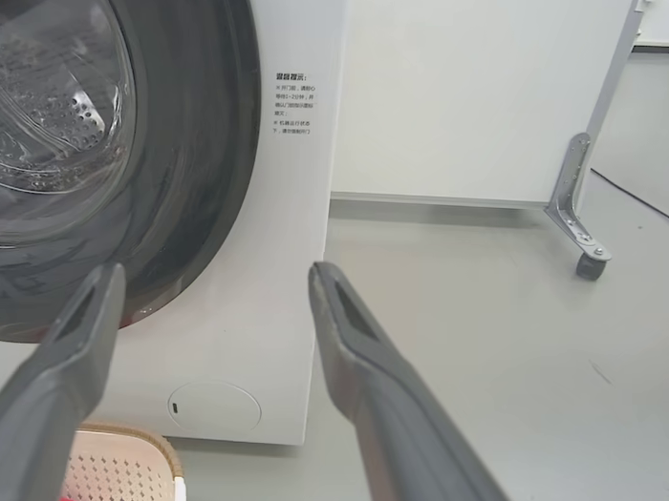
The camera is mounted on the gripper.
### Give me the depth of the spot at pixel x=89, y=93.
37.6 cm

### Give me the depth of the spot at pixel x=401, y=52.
94.7 cm

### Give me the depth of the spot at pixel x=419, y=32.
92.9 cm

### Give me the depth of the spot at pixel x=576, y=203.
114.5 cm

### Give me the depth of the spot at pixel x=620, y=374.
79.4 cm

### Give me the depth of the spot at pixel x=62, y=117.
38.9 cm

